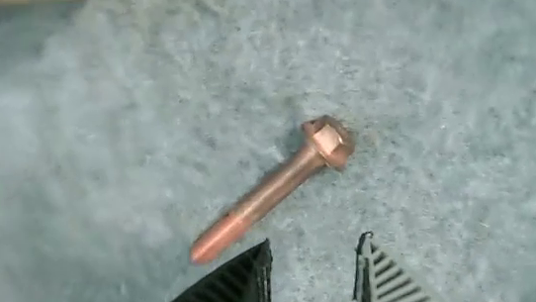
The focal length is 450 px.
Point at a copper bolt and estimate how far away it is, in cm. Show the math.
Position in the image: (273, 189)
Edges: (229, 246), (342, 124)
Apparent span = √((342 − 229)² + (246 − 124)²) = 166 px
True span ≈ 6.5 cm
Depth = focal length × true span / apparent span = 450 × 6.5 / 166 = 17.6 cm
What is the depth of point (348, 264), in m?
0.181
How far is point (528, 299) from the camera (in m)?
0.188
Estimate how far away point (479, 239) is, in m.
0.177
